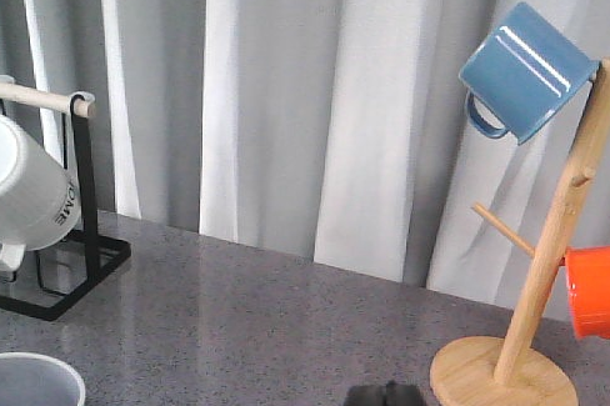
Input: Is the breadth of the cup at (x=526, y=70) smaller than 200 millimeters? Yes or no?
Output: yes
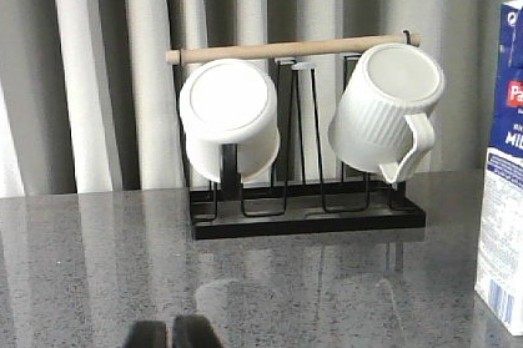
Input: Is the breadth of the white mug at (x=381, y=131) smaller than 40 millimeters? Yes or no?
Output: no
